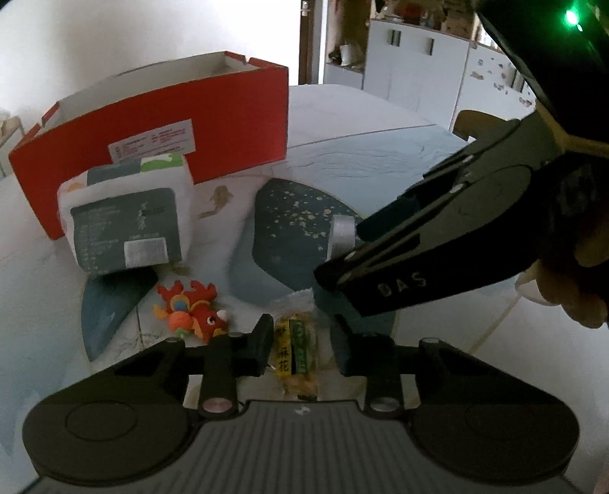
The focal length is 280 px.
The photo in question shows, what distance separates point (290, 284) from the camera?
19.4 centimetres

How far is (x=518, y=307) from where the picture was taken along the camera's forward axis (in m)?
0.180

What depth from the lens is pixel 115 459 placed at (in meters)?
0.035

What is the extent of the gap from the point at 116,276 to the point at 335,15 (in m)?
3.178

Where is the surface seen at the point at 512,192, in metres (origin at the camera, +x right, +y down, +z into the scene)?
(0.059, -0.017, 0.063)

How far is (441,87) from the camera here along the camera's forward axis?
1.641m

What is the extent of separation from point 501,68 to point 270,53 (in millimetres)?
1436

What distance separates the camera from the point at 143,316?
170mm

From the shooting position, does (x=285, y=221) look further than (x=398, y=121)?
No

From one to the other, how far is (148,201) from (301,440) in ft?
0.576

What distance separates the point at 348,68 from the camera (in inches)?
92.65

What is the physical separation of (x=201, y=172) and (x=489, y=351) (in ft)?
0.972

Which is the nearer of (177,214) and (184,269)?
(177,214)

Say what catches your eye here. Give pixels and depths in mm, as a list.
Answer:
- red box [159,148]: 224 mm
- snack packet [297,352]: 135 mm

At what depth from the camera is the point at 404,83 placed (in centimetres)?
190.6

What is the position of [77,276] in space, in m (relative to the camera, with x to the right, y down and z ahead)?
(-0.190, 0.020, 0.187)

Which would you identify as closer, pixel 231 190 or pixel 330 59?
pixel 231 190

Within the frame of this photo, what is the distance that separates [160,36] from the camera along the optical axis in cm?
76.2
